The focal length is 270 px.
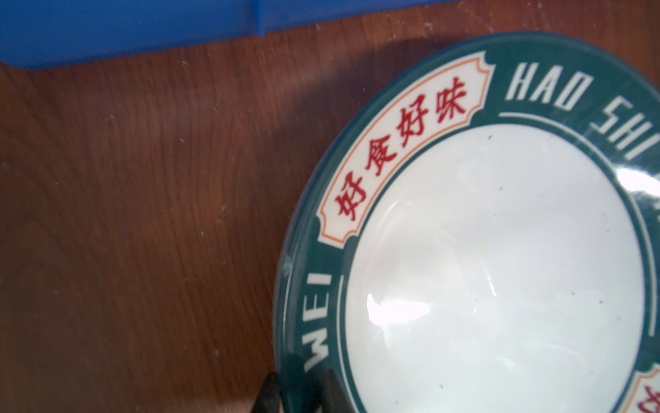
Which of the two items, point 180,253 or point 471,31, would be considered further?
point 471,31

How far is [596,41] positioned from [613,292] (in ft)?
0.404

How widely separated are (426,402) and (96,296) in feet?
0.466

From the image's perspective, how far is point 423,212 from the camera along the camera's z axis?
115 mm

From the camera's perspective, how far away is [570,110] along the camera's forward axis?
12.2cm

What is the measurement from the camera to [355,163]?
3.78 inches

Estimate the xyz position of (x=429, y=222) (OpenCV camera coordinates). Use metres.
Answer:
(0.040, 0.007, 0.117)

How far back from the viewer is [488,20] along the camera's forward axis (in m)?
0.148

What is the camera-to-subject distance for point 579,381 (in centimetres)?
13.0

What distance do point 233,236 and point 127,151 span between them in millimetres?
53

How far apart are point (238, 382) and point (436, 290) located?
9.3 cm

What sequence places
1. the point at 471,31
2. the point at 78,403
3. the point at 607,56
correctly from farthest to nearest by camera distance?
the point at 471,31, the point at 607,56, the point at 78,403

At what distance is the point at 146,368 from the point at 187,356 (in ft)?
0.055

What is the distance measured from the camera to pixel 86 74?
100mm

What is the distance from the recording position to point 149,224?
0.104 m

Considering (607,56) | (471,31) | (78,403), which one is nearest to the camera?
(78,403)

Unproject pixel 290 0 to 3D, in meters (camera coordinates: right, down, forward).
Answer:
(-0.015, -0.069, 0.101)

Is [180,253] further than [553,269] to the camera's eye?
No

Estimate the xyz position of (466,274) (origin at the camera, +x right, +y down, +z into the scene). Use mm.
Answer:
(58, 28, 122)

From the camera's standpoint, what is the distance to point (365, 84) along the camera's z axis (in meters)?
0.130

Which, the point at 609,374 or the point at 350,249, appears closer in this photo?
the point at 350,249

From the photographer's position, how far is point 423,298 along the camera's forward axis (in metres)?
0.116

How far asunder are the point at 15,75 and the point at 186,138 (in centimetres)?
6.3
